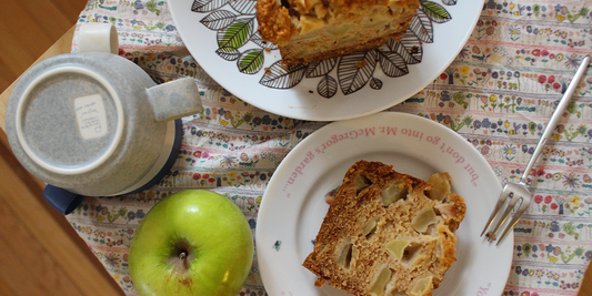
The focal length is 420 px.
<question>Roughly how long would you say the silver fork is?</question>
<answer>Probably 0.132 metres.</answer>
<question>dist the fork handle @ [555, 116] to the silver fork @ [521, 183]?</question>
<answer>I get 0.052 metres.</answer>
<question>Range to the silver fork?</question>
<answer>Maybe 0.272 metres.</answer>
